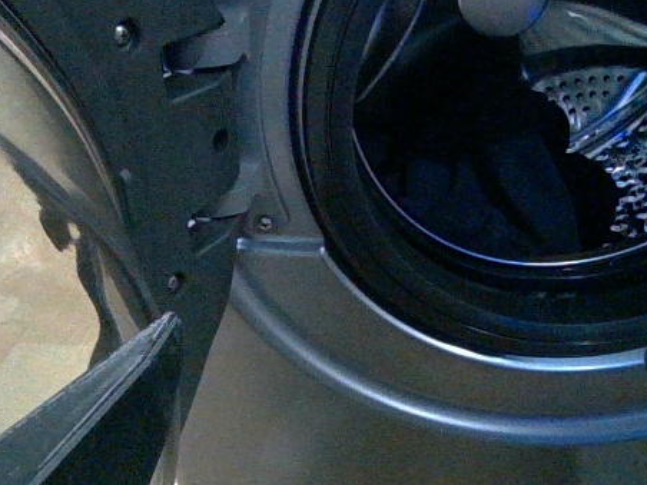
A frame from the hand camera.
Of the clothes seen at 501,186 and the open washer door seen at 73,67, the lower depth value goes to the open washer door.
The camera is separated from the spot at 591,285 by 48 cm.
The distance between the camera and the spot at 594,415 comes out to 45 cm.
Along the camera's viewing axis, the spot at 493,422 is 45 cm out.
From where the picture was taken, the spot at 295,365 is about 43 cm away.
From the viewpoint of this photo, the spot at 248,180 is 34 cm away.
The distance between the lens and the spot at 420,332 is 42 cm.
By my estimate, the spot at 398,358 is 43 cm from the camera.
